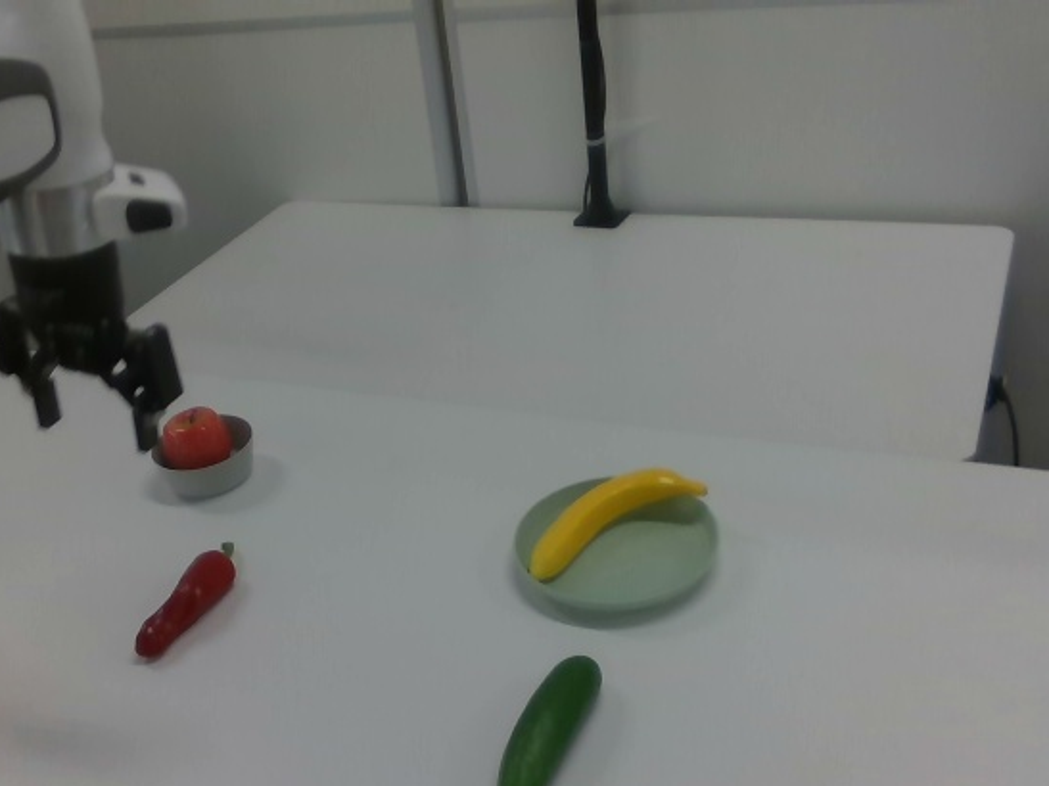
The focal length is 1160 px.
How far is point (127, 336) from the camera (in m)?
0.851
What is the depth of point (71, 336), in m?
0.863
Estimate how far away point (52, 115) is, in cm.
72.2
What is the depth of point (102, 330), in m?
0.849
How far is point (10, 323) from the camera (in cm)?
88.4
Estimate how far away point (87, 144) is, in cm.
77.6
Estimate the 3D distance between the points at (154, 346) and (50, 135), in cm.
17.5
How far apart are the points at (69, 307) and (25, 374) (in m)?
0.109
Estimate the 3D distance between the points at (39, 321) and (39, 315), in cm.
0.5
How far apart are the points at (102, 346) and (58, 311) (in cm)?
4.5
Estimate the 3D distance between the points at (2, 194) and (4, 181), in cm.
1.3
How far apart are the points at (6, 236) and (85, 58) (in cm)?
13.2
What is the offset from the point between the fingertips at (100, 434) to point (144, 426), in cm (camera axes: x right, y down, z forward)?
4.3, -0.5, -3.3
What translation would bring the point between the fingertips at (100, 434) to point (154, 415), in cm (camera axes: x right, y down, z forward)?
5.0, -1.4, -3.2
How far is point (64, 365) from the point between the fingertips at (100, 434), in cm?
6.8
